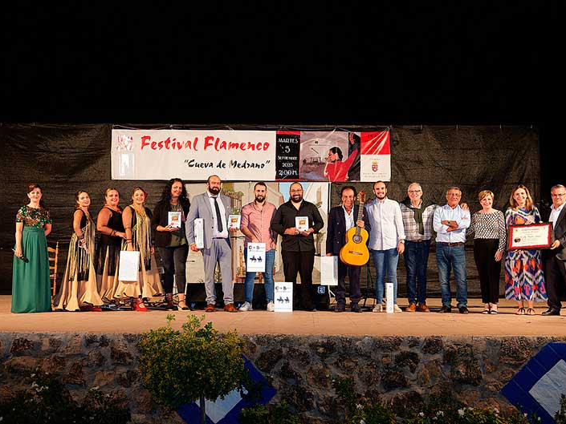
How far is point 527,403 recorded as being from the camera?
195 inches

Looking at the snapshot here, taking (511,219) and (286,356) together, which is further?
(511,219)

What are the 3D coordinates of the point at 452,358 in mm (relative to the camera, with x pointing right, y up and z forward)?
(1325, -1149, 4991)

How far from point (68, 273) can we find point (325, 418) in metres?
4.09

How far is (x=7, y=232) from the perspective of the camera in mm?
9791

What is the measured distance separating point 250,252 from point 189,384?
3.53 m

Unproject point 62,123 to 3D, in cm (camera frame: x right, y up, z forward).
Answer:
(-337, 135, 980)

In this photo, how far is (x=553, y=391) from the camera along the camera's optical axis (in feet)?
16.5

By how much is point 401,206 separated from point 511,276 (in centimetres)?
157

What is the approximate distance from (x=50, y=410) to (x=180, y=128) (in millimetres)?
5679

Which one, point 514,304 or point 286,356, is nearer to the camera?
point 286,356

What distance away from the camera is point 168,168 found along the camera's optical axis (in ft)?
31.5

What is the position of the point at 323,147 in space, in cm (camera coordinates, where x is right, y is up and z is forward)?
(60, 98, 962)

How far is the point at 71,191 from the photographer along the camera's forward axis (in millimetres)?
9809

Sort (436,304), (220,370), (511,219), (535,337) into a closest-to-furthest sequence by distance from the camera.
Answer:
(220,370) < (535,337) < (511,219) < (436,304)

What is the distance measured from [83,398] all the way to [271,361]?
5.00ft

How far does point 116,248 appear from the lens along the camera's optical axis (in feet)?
26.4

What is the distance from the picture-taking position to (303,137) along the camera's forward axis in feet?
31.6

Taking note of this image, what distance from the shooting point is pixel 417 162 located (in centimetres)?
969

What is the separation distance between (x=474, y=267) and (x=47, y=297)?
238 inches

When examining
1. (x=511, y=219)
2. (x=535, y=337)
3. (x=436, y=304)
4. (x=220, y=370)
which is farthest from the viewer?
(x=436, y=304)

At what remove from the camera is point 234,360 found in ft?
14.3
